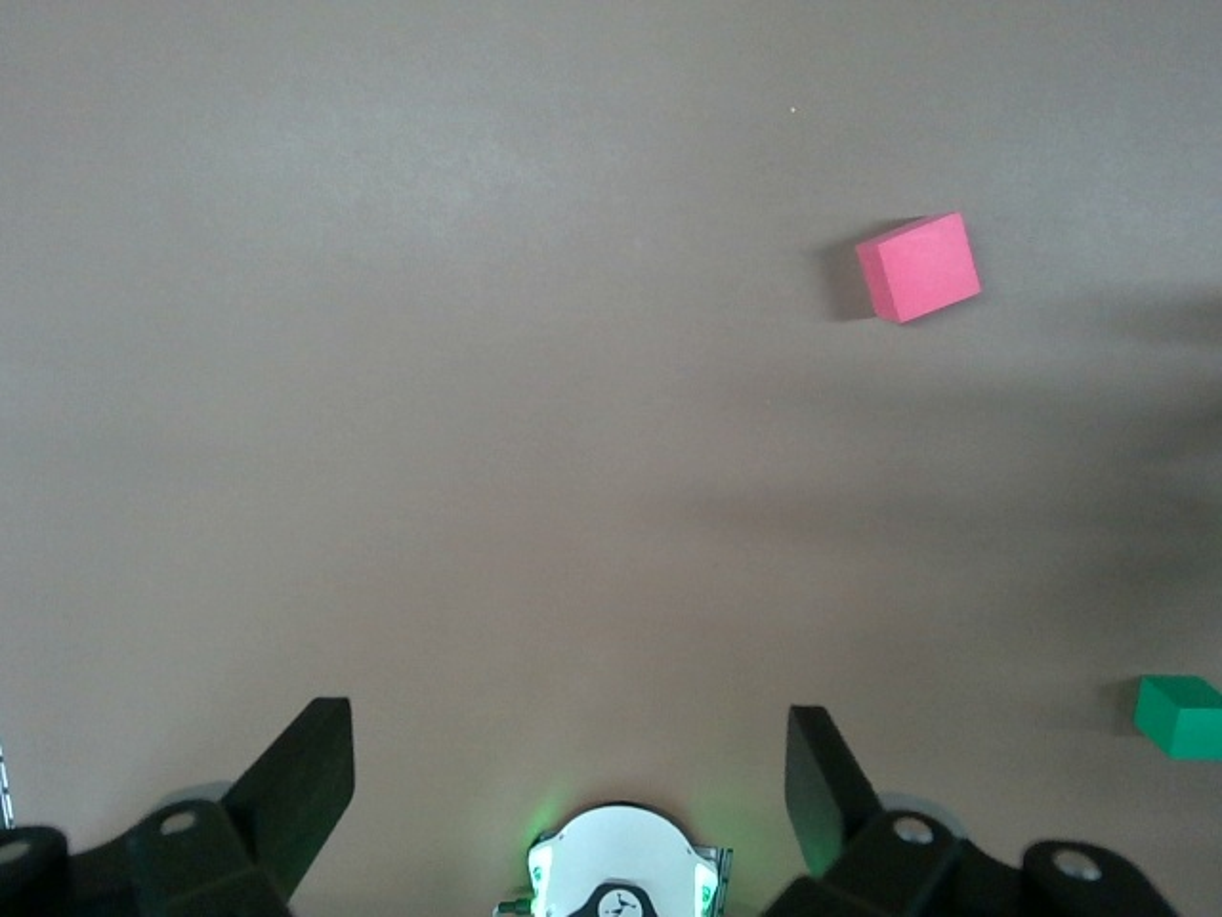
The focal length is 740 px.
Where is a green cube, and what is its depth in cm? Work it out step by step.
Pixel: (1177, 715)
Endpoints: (1178, 677), (1178, 757)
Size in pixels = 757 - 677 = 80 px
Real size ≈ 6.8 cm
Distance = focal length · real size / size in pixels = 740 · 6.8 / 80 = 62.9 cm
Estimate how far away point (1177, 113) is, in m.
0.535
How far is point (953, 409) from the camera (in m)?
0.603
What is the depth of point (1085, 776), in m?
0.685
